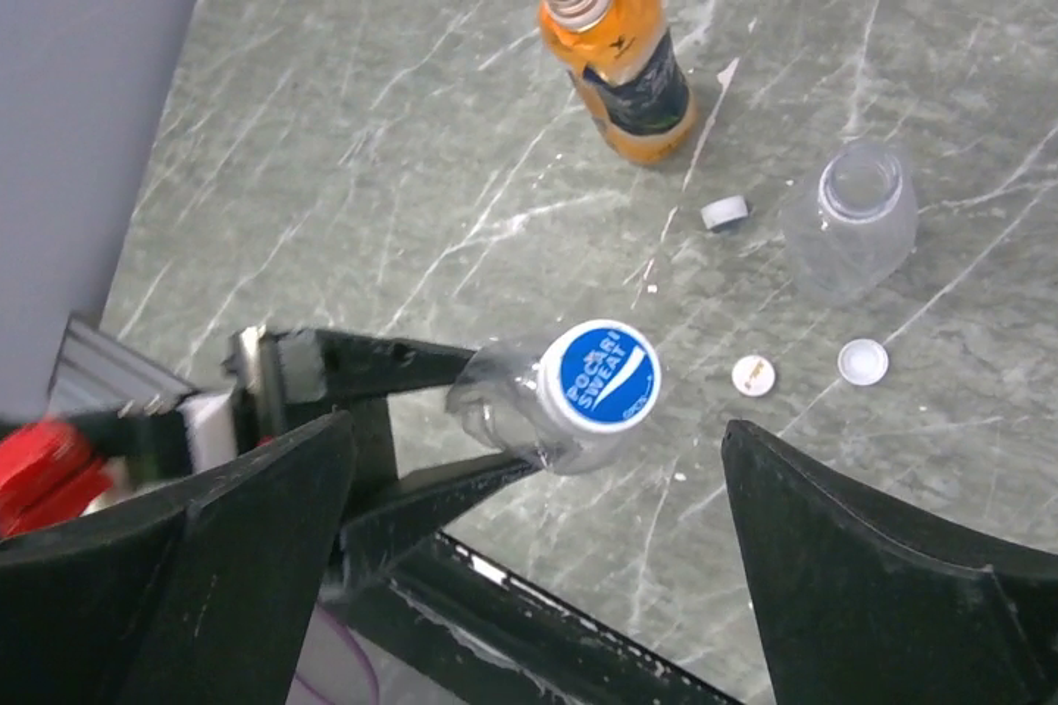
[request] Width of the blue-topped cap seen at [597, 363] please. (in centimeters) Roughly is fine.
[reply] 3 centimeters
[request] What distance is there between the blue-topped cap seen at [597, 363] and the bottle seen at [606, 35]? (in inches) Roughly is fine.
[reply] 8 inches
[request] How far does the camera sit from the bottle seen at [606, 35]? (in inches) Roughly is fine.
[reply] 11 inches
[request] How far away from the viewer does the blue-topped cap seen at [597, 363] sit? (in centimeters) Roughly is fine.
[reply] 16 centimeters
